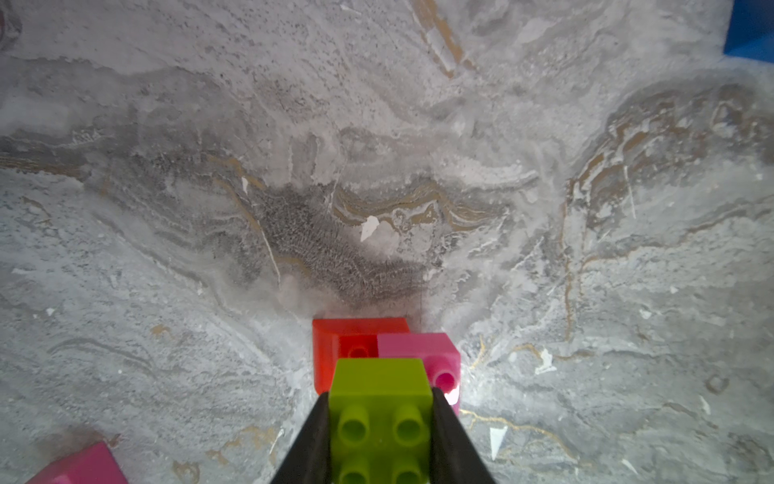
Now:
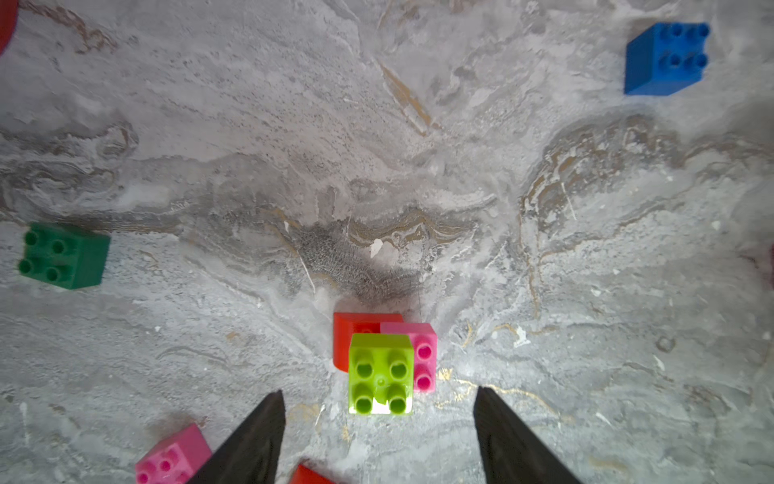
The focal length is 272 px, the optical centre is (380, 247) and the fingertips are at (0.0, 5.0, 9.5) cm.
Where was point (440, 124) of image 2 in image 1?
[474, 62]
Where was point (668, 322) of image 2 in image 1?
[724, 357]
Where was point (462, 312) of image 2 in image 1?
[476, 325]
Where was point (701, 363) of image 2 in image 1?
[753, 409]
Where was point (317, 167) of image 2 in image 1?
[294, 103]
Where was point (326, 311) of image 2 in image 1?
[294, 308]
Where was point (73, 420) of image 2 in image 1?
out of view
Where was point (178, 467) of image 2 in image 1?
out of view
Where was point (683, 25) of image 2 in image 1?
out of view
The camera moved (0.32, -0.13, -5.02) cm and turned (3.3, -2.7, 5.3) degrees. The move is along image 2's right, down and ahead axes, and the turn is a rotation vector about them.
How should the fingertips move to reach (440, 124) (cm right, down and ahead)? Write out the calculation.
Same point in image 1: (474, 62)
Lens distortion: small
Without the rotation = (474, 62) rotated by (-3.3, 2.7, -5.3) degrees = (468, 73)
Shift in y = 73 - 124 = -51 px
Pixels from centre = 73 - 247 = -174 px
Depth = (focal length · move down - pixels from centre · move ahead) / shift = (272 · (-0.13) - (-174) · (-5.02)) / (-51) = (-35.36 - 873.48) / (-51) = -908.84 / (-51) = 17.8 cm
Right of the camera ≈ 4.0 cm
Down from the camera ≈ -7.6 cm
From the fingertips = (right, down, depth) - fingertips = (4.0, -7.6, 17.8) - (0.0, 5.0, 9.5) = (4.0, -12.6, 8.3) cm
Between the fingers? no
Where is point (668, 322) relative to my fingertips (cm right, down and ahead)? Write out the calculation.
Same point in image 1: (724, 357)
Lens distortion: small
Without the rotation = (724, 357) rotated by (-3.3, 2.7, -5.3) degrees = (779, 348)
Shift in x = 779 - 668 = 111 px
Pixels from centre = 779 - 380 = 399 px
Depth = (focal length · move right - pixels from centre · move ahead) / shift = (272 · 0.32 - 399 · (-5.02)) / 111 = (87.04 - (-2002.98)) / 111 = 2090.02 / 111 = 18.8 cm
Right of the camera ≈ 20.1 cm
Down from the camera ≈ 4.8 cm
From the fingertips = (right, down, depth) - fingertips = (20.1, 4.8, 18.8) - (0.0, 5.0, 9.5) = (20.1, -0.2, 9.3) cm
Between the fingers? no
